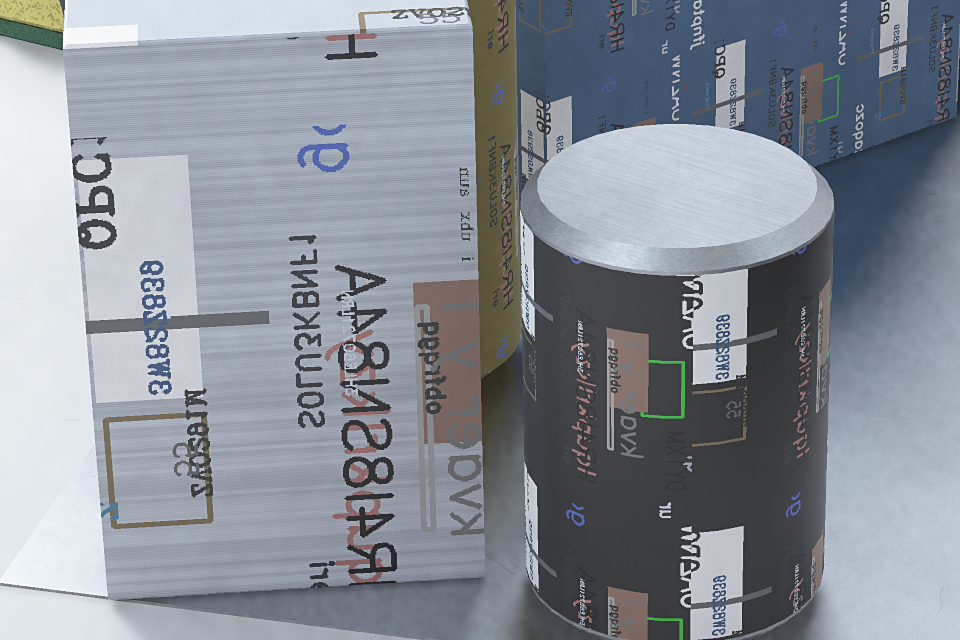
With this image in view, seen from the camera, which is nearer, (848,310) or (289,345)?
(289,345)

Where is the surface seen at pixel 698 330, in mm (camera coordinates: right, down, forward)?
(50, 2, 830)

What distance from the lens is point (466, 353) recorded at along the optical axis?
87.6 centimetres

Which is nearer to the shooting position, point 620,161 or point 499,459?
point 620,161

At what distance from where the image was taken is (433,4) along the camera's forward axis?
2.776ft

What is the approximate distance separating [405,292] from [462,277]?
0.014 m

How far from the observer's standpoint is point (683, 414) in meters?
0.840

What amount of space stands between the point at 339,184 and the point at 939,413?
208 millimetres

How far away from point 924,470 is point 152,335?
21.5 centimetres

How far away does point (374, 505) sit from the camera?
2.935ft

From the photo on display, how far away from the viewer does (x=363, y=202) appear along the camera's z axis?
2.804ft

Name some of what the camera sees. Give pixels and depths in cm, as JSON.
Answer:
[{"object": "box", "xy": [279, 290], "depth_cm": 86.4}]

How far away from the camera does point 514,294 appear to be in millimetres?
991

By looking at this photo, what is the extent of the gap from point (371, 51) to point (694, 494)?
12.8cm

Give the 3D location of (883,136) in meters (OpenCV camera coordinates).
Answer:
(0.125, -0.057, 1.121)

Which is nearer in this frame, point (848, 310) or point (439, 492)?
point (439, 492)

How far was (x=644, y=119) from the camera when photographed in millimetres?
1059

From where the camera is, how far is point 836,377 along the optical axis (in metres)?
0.994
